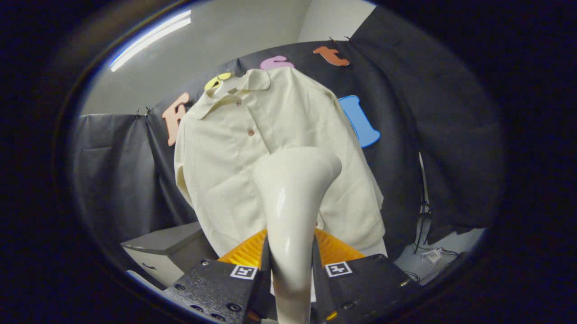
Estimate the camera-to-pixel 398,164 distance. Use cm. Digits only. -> 57.6
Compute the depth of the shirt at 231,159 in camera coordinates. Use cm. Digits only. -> 27.6
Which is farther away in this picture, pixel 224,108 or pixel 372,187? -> pixel 224,108
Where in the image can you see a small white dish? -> Not visible
